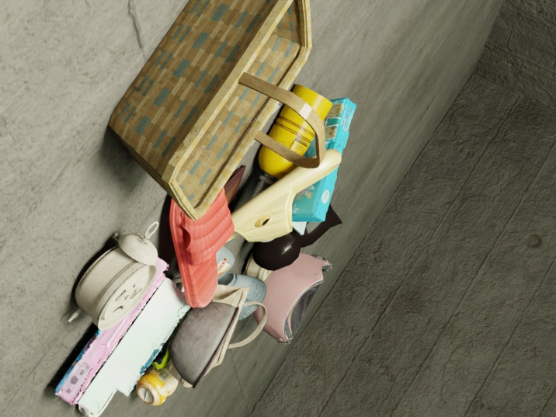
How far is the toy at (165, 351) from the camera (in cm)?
128.6
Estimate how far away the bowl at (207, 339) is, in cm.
111.4
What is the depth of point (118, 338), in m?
0.987
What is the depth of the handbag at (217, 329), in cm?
127.8
